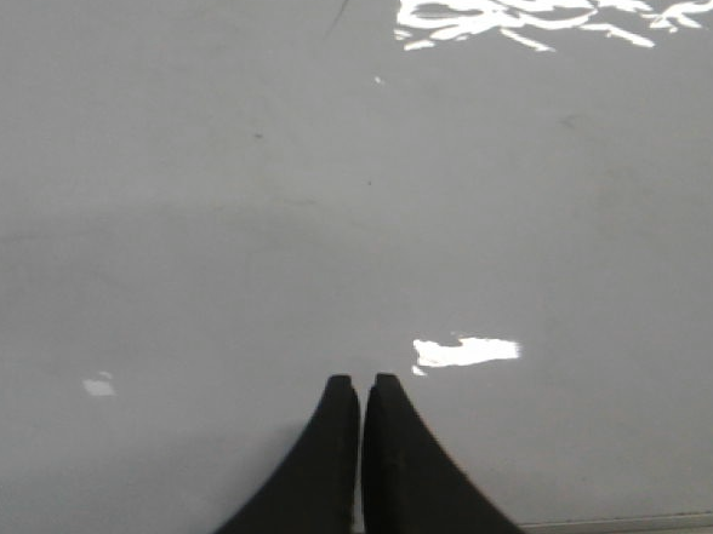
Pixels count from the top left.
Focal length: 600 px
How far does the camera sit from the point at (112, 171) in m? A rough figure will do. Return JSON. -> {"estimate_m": 0.16}
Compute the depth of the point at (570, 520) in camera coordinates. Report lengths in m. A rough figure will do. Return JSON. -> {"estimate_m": 0.15}
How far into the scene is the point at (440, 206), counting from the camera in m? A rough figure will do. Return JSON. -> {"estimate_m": 0.15}
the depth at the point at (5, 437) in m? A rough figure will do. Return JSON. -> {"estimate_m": 0.15}
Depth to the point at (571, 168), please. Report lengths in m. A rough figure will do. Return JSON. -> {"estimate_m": 0.15}
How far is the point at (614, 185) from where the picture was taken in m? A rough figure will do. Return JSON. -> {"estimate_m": 0.15}
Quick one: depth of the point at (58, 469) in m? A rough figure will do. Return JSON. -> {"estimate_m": 0.15}
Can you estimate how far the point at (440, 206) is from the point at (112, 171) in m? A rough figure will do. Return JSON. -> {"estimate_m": 0.09}
